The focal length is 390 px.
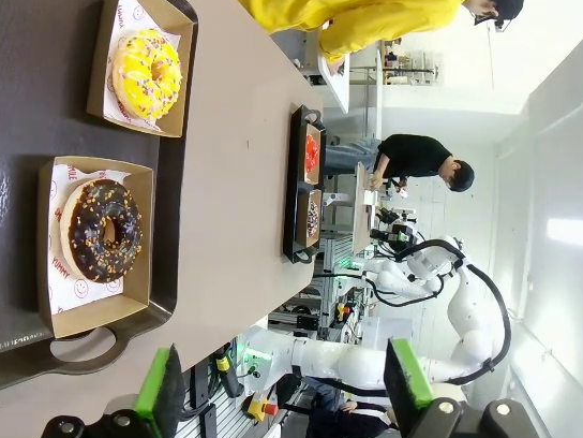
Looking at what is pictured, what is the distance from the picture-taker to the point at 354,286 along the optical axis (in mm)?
3034

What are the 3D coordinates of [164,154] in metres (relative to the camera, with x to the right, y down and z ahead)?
(-0.149, -0.077, 0.436)

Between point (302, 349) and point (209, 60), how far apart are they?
0.834 m

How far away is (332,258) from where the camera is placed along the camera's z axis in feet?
8.786

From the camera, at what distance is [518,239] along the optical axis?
12.477 feet

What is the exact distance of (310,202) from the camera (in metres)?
0.960

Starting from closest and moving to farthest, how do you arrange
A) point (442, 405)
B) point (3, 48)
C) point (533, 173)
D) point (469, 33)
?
point (442, 405)
point (3, 48)
point (533, 173)
point (469, 33)

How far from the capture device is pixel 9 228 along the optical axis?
0.815 feet

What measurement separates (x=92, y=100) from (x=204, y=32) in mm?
262

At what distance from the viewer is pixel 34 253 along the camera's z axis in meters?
0.275

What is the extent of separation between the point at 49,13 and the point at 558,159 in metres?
3.652

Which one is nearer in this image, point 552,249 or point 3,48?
point 3,48

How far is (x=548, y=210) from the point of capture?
3018mm

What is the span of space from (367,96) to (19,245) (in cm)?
448.2

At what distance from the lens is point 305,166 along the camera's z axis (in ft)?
3.024

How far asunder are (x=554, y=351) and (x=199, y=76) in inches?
131.44

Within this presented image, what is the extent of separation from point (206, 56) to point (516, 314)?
162.59 inches

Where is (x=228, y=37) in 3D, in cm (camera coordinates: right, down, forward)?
(-10.1, -29.5, 57.7)

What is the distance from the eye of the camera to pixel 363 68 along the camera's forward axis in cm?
424.6

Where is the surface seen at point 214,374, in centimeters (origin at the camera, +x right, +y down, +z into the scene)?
(-19.7, 39.9, 93.3)

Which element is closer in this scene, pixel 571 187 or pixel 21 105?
pixel 21 105

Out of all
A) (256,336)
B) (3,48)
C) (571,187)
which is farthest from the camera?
(571,187)
